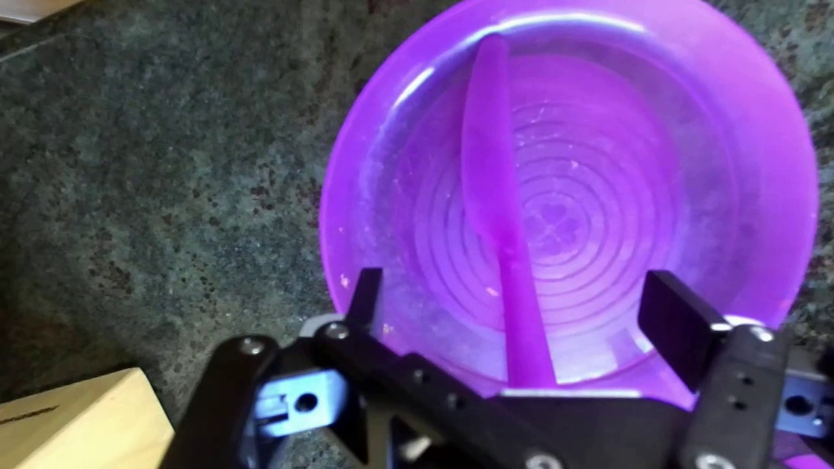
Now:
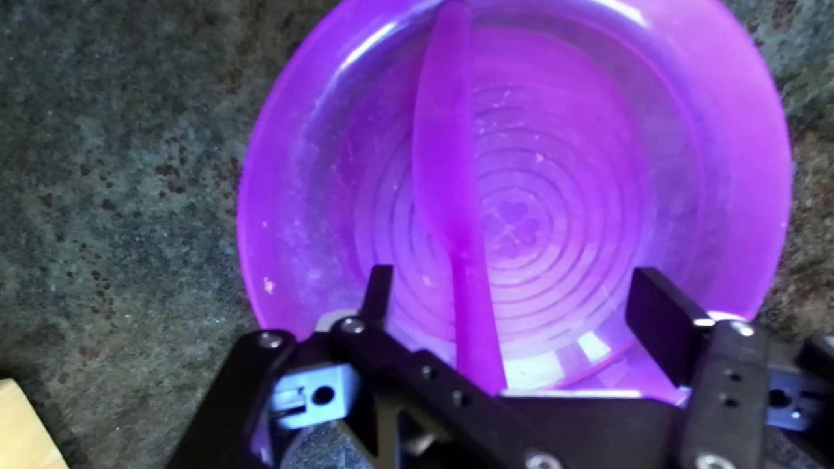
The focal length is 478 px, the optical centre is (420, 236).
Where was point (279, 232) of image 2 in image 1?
[352, 237]
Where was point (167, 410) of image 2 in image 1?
hidden
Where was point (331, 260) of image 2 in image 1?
[395, 260]
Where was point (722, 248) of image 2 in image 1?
[757, 241]
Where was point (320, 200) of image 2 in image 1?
[386, 209]
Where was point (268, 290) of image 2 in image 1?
[344, 285]
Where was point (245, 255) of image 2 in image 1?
[326, 256]
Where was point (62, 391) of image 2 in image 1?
[176, 379]
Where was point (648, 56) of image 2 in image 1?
[671, 70]
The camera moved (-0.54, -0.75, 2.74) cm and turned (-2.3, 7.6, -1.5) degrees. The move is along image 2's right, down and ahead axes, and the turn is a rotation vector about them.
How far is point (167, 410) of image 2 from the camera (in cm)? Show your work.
Same point in image 1: hidden, so can't triangulate
Estimated depth ≈ 24.9 cm
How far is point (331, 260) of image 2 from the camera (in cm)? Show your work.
Same point in image 1: (395, 260)
Lens distortion: small
Corrected for the turn = (395, 260) rotated by (2.3, -7.6, 1.5) degrees = (330, 239)
Shift in y = 239 - 260 = -21 px
Pixels from centre = 239 - 236 = 3 px
Depth = (focal length × move down - pixels from centre × move ahead) / shift = (478 × (-0.75) - 3 × 2.74) / (-21) = (-358.5 - 8.22) / (-21) = -366.72 / (-21) = 17.5 cm
